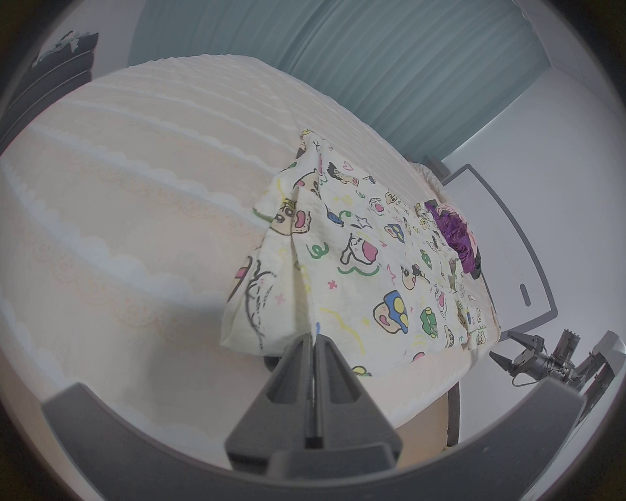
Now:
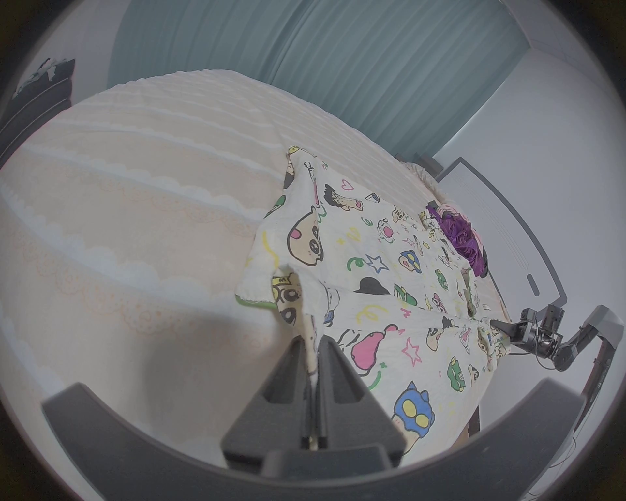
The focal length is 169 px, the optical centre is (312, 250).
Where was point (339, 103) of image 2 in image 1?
[354, 99]
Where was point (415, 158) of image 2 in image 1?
[424, 159]
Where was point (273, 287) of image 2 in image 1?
[283, 209]
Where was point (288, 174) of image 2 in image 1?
[300, 149]
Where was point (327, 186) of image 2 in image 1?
[330, 163]
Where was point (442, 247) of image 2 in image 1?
[432, 235]
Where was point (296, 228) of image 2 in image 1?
[301, 180]
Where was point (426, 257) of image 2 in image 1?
[413, 237]
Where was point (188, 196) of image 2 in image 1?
[228, 151]
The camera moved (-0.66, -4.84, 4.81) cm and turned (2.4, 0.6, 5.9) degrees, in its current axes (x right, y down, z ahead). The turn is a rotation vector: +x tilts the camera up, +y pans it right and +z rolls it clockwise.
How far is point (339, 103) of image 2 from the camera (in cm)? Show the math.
Same point in image 1: (354, 99)
Lens distortion: too large to triangulate
Depth: about 107.9 cm
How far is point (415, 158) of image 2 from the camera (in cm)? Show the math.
Same point in image 1: (424, 159)
Lens distortion: too large to triangulate
Depth: about 153.9 cm
